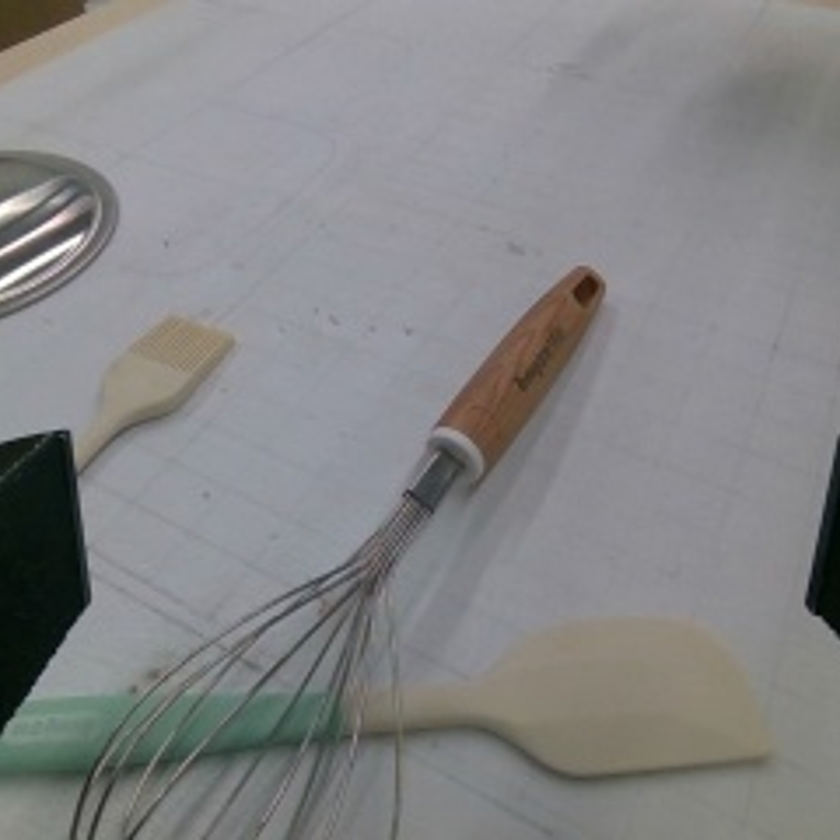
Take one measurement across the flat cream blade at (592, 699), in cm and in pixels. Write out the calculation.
Physical span ≈ 10.2 cm
Edges: (368, 722), (751, 683)
Span in the image = sqrt((751 - 368)^2 + (722 - 683)^2) = 385 px
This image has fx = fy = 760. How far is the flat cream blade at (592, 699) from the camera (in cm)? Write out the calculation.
Distance from the camera = focal length * physical span / span in the image = 760 * 10.2 / 385 = 20.1 cm
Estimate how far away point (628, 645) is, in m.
0.206
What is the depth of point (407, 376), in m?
0.282
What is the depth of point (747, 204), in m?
0.359
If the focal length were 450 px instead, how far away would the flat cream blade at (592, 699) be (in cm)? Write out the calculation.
Distance from the camera = focal length * physical span / span in the image = 450 * 10.2 / 385 = 11.9 cm
